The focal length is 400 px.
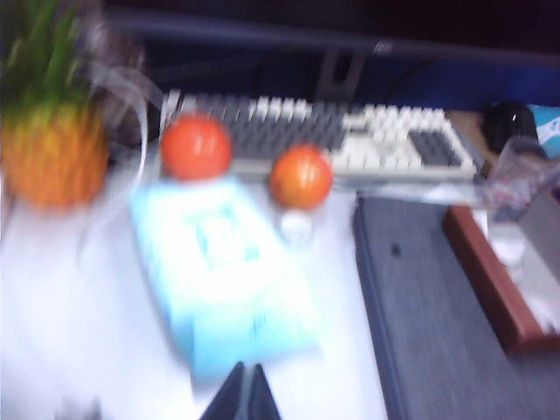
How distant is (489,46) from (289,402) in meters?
0.478

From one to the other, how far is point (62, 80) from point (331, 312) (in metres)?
0.332

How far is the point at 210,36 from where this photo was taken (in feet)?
1.383

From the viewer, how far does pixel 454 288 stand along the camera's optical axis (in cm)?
39.9

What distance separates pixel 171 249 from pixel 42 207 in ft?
0.530

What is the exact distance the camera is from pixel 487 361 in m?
0.347

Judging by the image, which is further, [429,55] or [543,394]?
[429,55]

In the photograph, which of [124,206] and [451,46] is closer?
[124,206]

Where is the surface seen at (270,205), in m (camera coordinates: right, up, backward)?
(-0.020, 0.007, -0.488)

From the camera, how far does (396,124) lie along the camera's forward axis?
60.5 cm

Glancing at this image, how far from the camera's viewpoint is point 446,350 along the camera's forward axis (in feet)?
1.147

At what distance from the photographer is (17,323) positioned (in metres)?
0.334

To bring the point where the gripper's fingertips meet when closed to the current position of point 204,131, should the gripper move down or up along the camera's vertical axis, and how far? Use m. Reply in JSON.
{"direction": "up", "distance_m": 0.122}

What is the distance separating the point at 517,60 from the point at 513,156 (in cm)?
13.0

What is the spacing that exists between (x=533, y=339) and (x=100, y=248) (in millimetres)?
409

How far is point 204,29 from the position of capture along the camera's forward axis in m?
0.415

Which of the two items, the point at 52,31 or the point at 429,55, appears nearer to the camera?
the point at 52,31

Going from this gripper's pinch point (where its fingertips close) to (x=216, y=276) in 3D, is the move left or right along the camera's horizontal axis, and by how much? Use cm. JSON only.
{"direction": "left", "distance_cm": 5.3}

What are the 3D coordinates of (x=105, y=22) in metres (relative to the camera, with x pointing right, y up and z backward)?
(-0.177, 0.184, -0.389)

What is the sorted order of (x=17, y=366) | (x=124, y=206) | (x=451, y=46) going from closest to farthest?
(x=17, y=366)
(x=124, y=206)
(x=451, y=46)

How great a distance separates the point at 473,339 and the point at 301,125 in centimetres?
34.2

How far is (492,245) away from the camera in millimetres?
405

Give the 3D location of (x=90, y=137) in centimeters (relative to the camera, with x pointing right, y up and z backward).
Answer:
(-19.6, 7.3, -39.8)

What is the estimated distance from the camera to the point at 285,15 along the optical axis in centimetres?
42.4

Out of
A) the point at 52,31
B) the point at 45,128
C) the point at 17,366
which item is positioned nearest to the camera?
the point at 17,366

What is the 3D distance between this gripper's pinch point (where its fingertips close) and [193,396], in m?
0.250

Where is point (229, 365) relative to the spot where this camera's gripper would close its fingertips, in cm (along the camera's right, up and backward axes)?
(-3.6, -8.3, -21.8)
